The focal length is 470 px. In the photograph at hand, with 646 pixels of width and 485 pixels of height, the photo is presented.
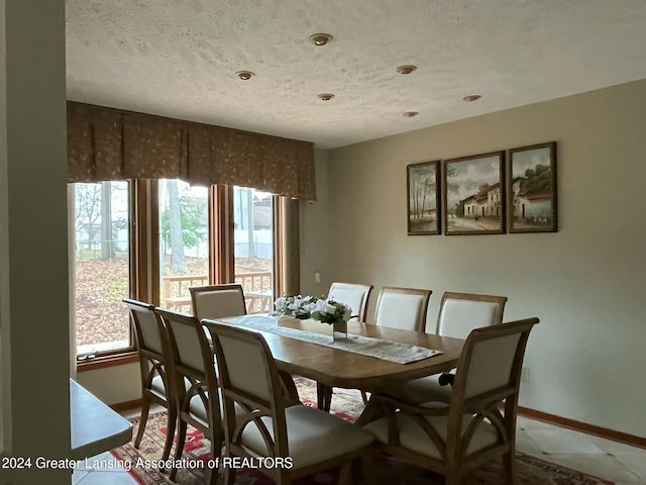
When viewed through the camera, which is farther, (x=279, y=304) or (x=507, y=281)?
(x=507, y=281)

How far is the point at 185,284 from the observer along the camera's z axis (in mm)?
4281

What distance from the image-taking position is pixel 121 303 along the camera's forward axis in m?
3.94

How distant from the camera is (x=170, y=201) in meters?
4.17

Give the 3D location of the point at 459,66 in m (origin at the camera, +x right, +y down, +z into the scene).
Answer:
(0.82, -1.05, 2.83)

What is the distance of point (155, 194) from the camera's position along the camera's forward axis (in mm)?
4047

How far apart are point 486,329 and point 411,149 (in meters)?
2.82

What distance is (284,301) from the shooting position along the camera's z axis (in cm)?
313

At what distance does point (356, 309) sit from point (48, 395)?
9.89 ft

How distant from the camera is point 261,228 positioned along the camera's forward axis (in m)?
4.89

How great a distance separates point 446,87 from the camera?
3.22 m

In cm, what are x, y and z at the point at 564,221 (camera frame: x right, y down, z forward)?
(178, -15, 347)

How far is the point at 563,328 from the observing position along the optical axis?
348cm

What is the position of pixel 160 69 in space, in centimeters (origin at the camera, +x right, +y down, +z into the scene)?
(-97, -103, 282)

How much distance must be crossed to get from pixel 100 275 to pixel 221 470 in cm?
196

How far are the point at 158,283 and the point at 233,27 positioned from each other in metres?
2.47

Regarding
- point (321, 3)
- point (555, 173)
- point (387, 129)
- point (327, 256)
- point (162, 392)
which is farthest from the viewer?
point (327, 256)

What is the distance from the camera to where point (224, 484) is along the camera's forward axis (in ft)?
7.43

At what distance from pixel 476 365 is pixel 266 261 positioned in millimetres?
3173

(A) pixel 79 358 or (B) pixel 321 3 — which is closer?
(B) pixel 321 3

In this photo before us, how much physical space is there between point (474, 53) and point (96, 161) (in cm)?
274

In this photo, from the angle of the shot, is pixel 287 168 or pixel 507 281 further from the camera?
pixel 287 168

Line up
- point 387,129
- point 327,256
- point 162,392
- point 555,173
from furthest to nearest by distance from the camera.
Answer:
1. point 327,256
2. point 387,129
3. point 555,173
4. point 162,392
